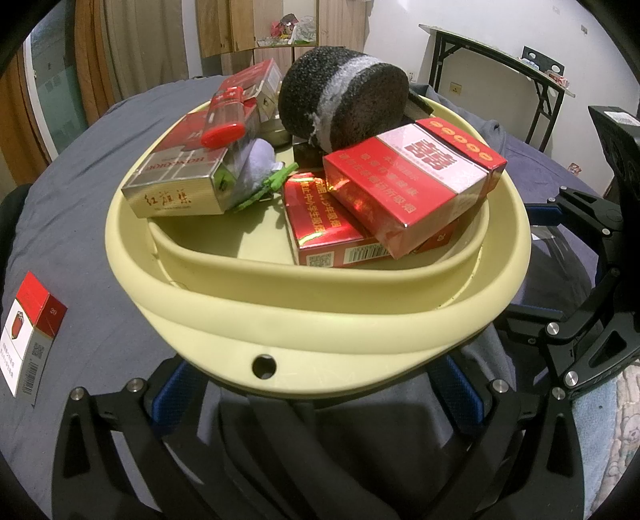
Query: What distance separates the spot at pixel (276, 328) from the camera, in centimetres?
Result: 6.6
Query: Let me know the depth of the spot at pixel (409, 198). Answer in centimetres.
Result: 8.3
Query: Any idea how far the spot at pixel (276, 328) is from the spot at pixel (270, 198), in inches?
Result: 4.1
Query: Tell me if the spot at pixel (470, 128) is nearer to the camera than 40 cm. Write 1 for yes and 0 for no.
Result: 1
